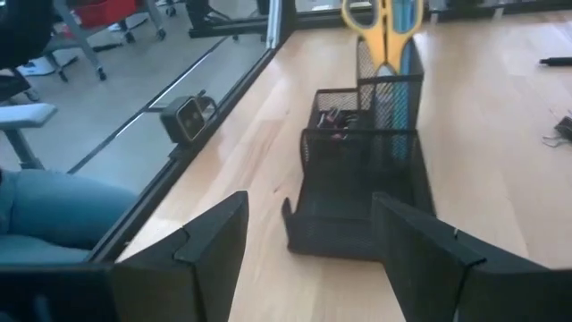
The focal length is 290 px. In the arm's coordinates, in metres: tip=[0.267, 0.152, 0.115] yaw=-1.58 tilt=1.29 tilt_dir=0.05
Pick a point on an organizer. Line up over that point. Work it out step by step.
Organizer: at (363, 179)
Going straight down, the gripper lands: below the image
Error right in the image ≈ 0.043 m
Error up in the image ≈ 0.137 m
Image right, in the arm's axes = (cos(yaw), sin(yaw)) = (cos(-1.58), sin(-1.58)) = (-0.009, -1.000)
Image up, in the arm's axes = (-sin(yaw), cos(yaw)) = (1.000, -0.009)
Move = error right · image right + error up · image up = 0.043 · (-0.009, -1.000) + 0.137 · (1.000, -0.009) = (0.137, -0.044) m
New position = tip + move = (0.267, 0.152) + (0.137, -0.044) = (0.404, 0.108) m
Distance to move = √(0.137² + (-0.044)²) = 0.144 m
Lined up before the move (within 0.02 m)? 0.144 ≥ 0.02, so no
